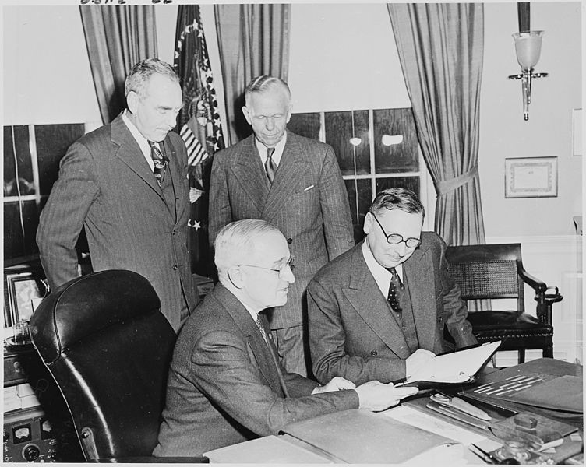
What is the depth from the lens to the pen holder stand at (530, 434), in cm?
149.3
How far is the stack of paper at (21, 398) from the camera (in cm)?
385.5
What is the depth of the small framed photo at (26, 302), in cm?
350.0
